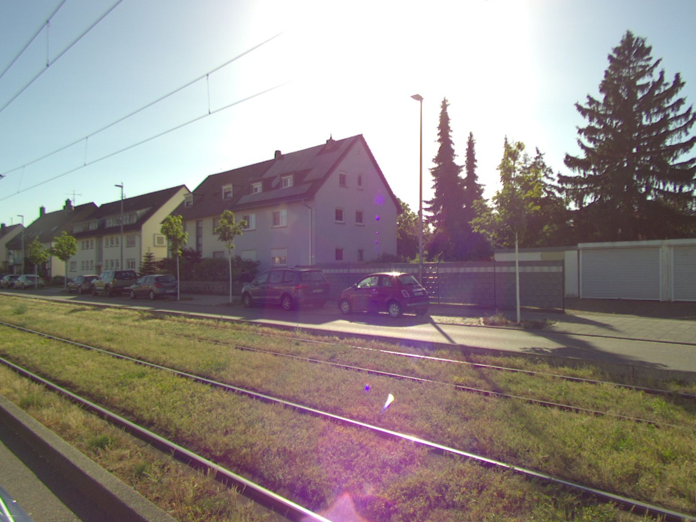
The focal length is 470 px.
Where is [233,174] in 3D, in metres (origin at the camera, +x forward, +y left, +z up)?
(48.19, 11.58, 8.50)

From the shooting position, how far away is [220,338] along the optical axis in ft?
36.9

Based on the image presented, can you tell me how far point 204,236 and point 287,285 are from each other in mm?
26590

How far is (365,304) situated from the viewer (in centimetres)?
1628

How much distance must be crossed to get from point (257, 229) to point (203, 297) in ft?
27.1

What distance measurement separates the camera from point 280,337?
1149 cm

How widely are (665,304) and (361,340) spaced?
13034 millimetres

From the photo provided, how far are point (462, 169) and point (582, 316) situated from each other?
63.6 ft

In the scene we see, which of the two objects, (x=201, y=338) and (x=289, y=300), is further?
(x=289, y=300)

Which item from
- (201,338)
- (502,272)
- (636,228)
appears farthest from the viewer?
(636,228)

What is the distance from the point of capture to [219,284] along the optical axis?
30.9 metres

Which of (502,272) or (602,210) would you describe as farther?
(602,210)

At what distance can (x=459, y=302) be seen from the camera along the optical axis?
724 inches

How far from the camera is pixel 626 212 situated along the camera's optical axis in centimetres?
3285

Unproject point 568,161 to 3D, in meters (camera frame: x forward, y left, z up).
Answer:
(35.88, -17.22, 7.54)

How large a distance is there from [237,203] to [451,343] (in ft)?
107

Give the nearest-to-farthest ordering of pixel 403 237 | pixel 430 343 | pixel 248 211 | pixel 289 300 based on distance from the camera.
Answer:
pixel 430 343 < pixel 289 300 < pixel 248 211 < pixel 403 237

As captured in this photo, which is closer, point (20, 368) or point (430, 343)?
point (20, 368)

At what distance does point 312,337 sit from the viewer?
11497mm

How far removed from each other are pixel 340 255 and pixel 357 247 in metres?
1.74

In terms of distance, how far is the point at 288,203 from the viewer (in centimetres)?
3400

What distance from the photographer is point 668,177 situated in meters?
31.1

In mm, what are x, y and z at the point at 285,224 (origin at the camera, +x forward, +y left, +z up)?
(35229, 4596, 2664)
